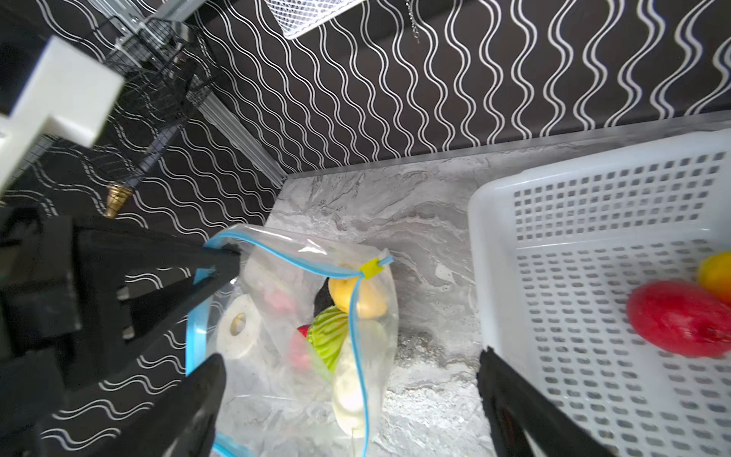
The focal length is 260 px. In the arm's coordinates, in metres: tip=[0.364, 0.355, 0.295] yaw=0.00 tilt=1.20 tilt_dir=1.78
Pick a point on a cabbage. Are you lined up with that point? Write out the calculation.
Cabbage: pixel (328, 332)
Where the gripper would land if lowered vertically: (467, 417)
Gap right in the picture ≈ -0.128 m
Gap up in the picture ≈ 0.080 m
Picture right, in the arm's axes = (cos(yaw), sin(yaw)) = (cos(0.00), sin(0.00)) = (1.000, 0.000)
Picture up, in the arm's axes = (-sin(yaw), cos(yaw)) = (0.000, 1.000)
Move = gap right · picture right + gap up · picture up = -0.128 · (1.000, 0.000) + 0.080 · (0.000, 1.000) = (-0.128, 0.080) m
Goal = tip + move = (0.364, 0.355) + (-0.128, 0.080) = (0.236, 0.435) m
Distance to move = √((-0.128)² + 0.080²) = 0.151 m
Lined up (within 0.02 m)? 0.151 ≥ 0.02, so no
